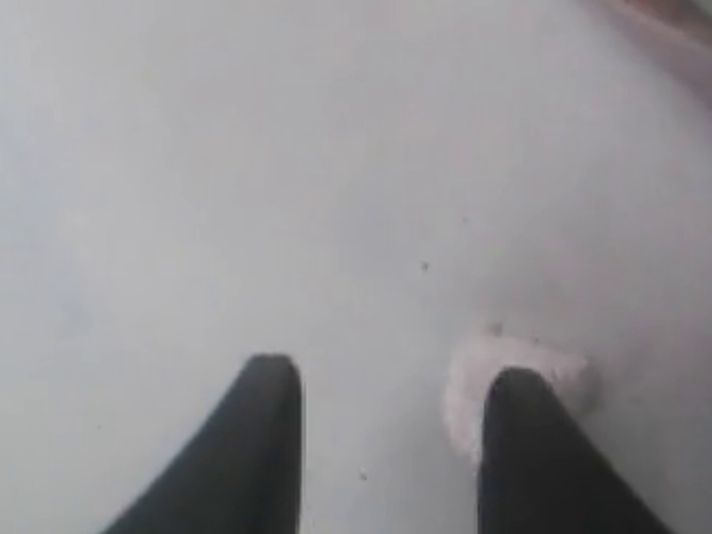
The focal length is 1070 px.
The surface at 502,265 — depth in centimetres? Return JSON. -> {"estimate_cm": 15.0}
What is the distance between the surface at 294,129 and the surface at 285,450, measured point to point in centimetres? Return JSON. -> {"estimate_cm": 5.8}
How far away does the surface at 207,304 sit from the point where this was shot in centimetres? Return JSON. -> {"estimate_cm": 15.6}
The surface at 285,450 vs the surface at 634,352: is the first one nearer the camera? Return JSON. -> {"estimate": true}
